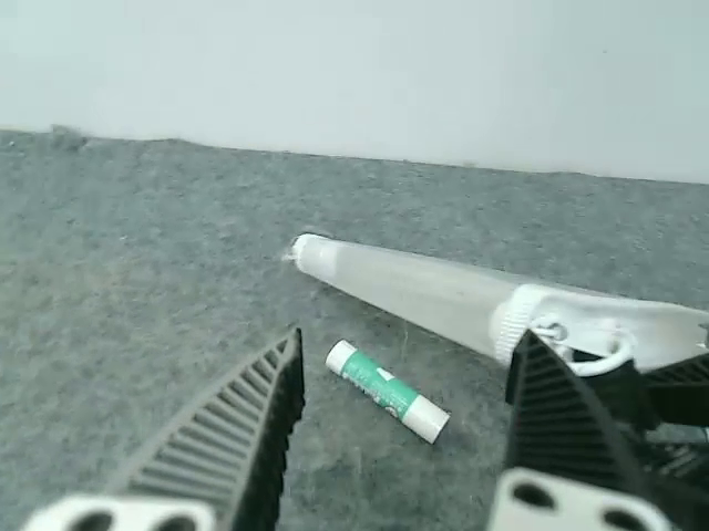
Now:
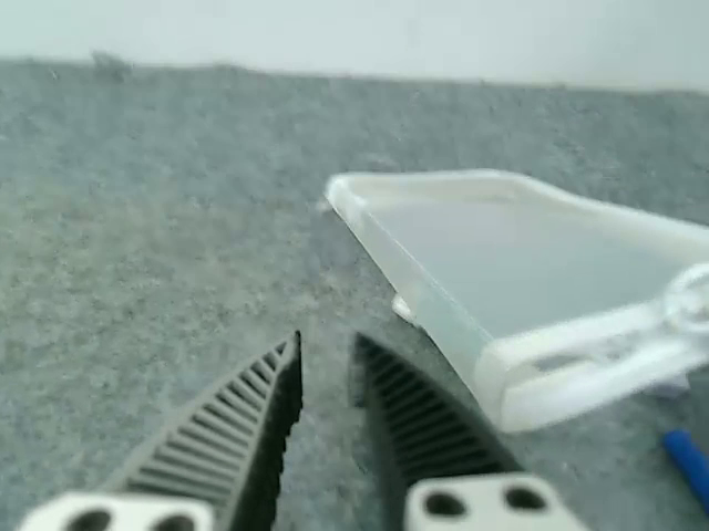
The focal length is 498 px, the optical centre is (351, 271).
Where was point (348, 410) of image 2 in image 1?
hidden
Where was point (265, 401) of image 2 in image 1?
on the gripper
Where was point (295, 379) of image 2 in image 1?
on the gripper
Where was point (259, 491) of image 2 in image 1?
on the gripper
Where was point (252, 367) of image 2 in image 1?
on the gripper
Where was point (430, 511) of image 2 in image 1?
on the gripper
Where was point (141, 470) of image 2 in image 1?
on the gripper
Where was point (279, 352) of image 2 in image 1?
on the gripper
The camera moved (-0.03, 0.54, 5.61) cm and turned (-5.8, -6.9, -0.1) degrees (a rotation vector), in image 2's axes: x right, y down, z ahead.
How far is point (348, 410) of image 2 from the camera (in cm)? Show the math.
Same point in image 1: hidden, so can't triangulate
Depth ≈ 25.6 cm
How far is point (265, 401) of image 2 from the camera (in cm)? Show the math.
Same point in image 1: it moves with the camera, so can't triangulate
Depth ≈ 9.9 cm
